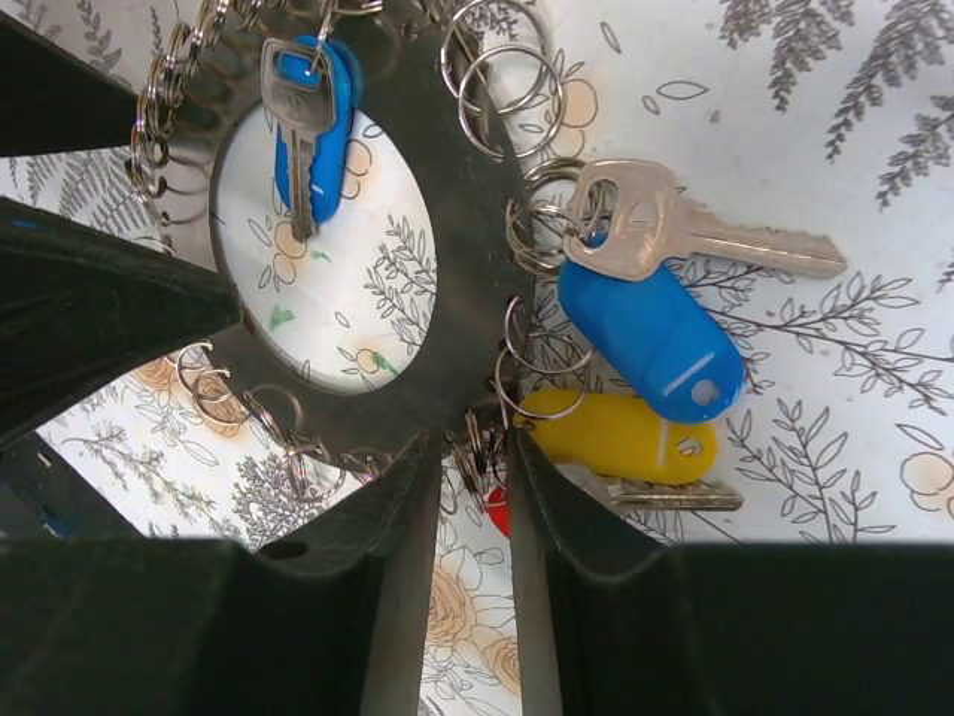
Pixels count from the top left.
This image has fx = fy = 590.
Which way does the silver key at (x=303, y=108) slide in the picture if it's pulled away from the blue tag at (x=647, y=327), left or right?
left
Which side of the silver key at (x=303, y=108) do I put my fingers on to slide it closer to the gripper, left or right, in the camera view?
left
